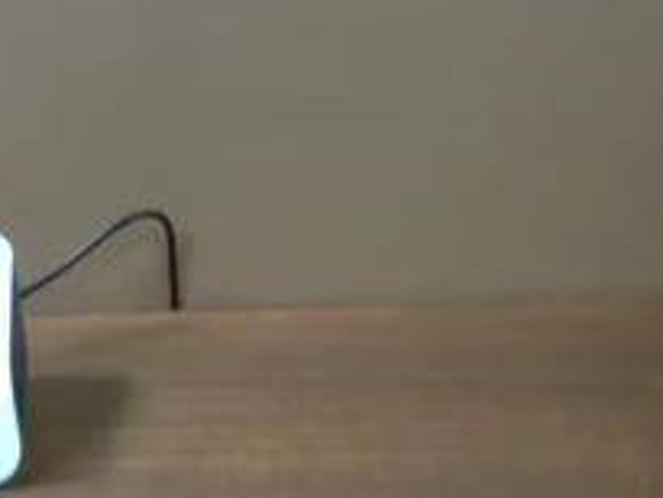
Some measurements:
Give me the range from the camera to the spot at pixel [389, 24]. Measure in metres.
Answer:
0.573 m
Can you tell how far the spot at pixel [276, 289] is from the camera in metres?
Answer:
0.636 m
How far does the spot at pixel [33, 250] lie from the point of view of this shot in metres?
Answer:
0.633 m
i need the depth for the spot at pixel [347, 253]
Measure in metres.
Answer:
0.625 m
